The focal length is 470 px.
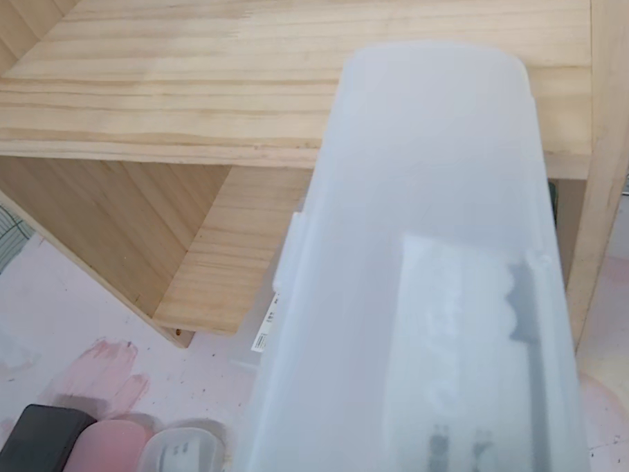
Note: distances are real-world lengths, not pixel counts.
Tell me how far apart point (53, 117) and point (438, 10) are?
9.03 inches

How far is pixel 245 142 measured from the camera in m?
0.24

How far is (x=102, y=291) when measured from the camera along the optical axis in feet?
2.08

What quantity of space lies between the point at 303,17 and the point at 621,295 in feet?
1.21

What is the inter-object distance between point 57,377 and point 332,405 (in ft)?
1.80

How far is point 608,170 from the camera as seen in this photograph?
0.553 feet

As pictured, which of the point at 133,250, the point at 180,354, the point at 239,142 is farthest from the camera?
the point at 180,354

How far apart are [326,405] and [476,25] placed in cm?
20.8

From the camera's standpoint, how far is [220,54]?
297 millimetres

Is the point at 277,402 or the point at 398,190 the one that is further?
the point at 398,190

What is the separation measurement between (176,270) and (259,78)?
11.61 inches

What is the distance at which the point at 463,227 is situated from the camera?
0.448 ft

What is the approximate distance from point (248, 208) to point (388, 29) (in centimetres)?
31.0

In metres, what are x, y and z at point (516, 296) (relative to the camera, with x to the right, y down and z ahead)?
(0.055, 0.015, 0.119)

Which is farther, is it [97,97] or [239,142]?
[97,97]

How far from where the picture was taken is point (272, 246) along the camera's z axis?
49.5 centimetres

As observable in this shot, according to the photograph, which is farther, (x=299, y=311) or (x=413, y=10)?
(x=413, y=10)

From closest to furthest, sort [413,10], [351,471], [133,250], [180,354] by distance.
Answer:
[351,471] < [413,10] < [133,250] < [180,354]

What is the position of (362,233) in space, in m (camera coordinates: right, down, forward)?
(0.016, -0.001, 0.144)

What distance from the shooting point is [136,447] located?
1.537 feet

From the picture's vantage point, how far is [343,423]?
0.11 m

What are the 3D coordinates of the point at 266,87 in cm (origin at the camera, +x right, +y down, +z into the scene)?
(-2.3, -7.4, 26.2)

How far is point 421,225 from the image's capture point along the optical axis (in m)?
0.14
